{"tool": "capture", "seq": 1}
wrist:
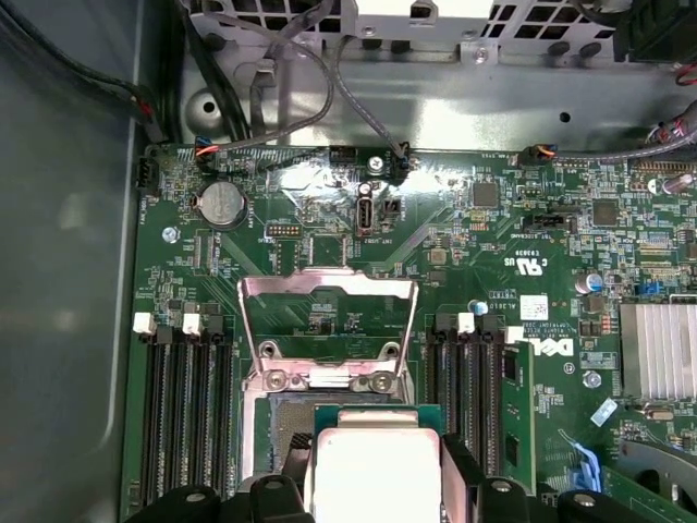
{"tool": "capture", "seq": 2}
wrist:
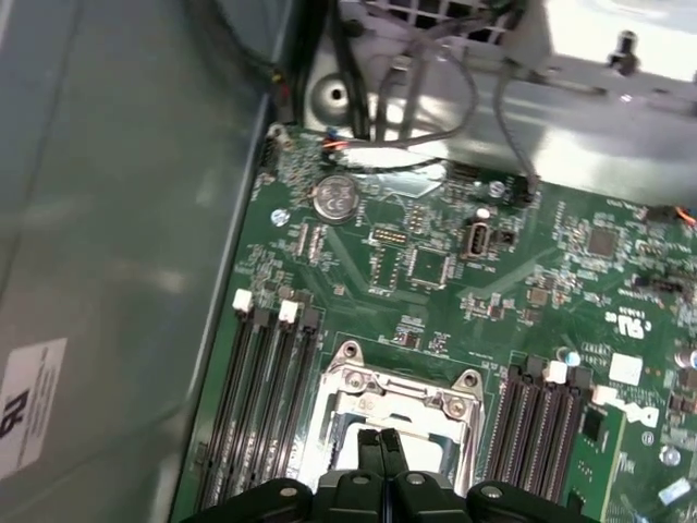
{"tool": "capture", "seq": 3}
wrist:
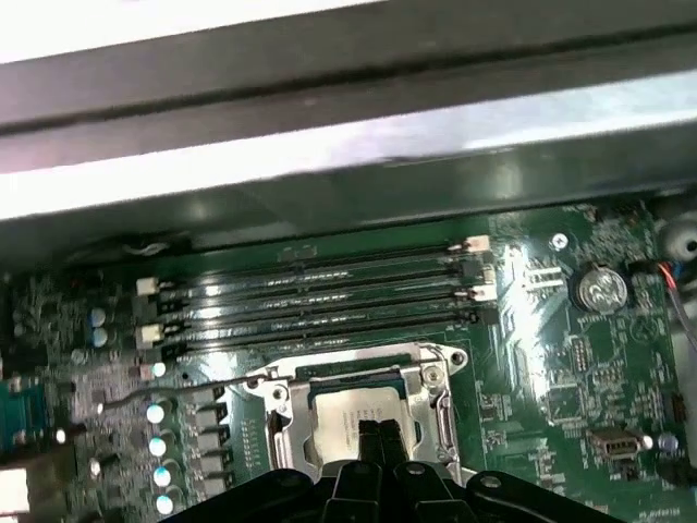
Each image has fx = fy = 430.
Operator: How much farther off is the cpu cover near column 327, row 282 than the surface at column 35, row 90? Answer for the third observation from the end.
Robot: That's about 6.0 cm.
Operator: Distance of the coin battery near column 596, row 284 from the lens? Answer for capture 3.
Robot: About 18.8 cm from the camera.
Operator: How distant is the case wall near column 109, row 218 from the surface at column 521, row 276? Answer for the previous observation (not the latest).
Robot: It comes to 16.4 cm.
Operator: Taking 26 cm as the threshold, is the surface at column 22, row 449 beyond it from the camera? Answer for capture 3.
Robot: no
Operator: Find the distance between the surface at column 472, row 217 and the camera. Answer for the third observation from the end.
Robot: That's 20.4 cm.
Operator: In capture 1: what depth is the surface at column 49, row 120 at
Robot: 14.2 cm from the camera.
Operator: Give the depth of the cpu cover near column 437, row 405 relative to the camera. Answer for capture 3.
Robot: The depth is 19.0 cm.
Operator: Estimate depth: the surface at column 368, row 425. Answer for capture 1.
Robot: The depth is 14.8 cm.
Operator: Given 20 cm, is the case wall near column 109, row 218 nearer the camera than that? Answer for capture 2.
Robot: yes
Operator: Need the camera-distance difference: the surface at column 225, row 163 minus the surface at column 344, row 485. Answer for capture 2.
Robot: Something like 7.0 cm.
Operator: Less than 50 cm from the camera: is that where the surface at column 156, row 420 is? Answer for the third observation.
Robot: yes
